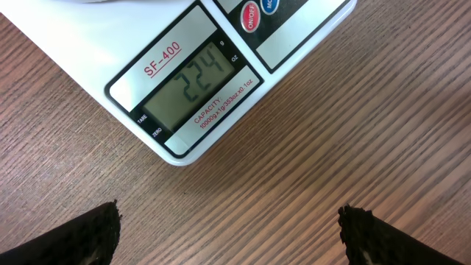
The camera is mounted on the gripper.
Query: Width across the display at (x=193, y=84), please. (in centimetres)
Result: 1.9 centimeters.
Query: Give the depth of the scale at (x=177, y=61) relative to the camera. (in centimetres)
Result: 12.5 centimeters.
Query: Whats the length of the display at (x=193, y=84)
(in centimetres)
Result: 5.0 centimeters.
Query: Give me the range from the camera to the display at (x=193, y=84). (in centimetres)
Result: 13.0 centimeters.
